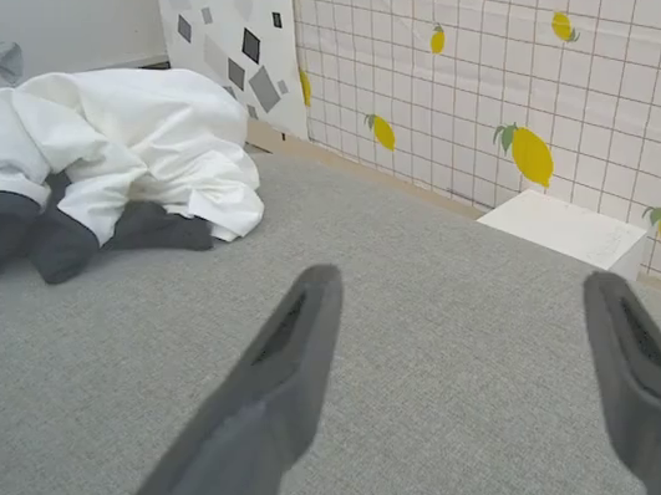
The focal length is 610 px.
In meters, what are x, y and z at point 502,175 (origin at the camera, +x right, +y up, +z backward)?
(0.301, 0.125, -1.040)

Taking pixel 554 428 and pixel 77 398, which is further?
pixel 77 398

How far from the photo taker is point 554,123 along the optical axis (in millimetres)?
920

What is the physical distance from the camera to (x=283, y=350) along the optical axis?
9.7 centimetres

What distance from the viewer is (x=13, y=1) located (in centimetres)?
179.8

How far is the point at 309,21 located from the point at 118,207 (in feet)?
2.97

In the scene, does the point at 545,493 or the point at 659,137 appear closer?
the point at 545,493

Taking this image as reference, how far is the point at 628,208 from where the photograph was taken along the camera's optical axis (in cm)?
88.1

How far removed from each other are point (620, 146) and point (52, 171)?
2.416 feet

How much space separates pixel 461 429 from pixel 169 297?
0.21m

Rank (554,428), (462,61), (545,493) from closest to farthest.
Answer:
(545,493), (554,428), (462,61)

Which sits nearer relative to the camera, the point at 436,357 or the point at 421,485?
the point at 421,485

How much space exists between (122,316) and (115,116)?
5.72 inches

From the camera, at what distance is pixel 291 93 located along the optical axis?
1379mm

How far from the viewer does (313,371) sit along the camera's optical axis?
0.317 ft

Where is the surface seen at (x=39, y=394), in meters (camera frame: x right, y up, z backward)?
(-0.150, -0.077, -0.353)

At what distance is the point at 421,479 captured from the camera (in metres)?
0.27

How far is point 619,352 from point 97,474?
0.28 metres

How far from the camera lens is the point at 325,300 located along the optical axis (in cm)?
10.6

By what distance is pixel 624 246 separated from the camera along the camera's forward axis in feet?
2.73

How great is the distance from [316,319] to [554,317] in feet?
0.98

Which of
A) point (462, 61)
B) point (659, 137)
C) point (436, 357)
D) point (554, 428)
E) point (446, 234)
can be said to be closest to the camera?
point (554, 428)

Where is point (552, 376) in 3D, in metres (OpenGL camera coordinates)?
(0.120, -0.071, -0.321)
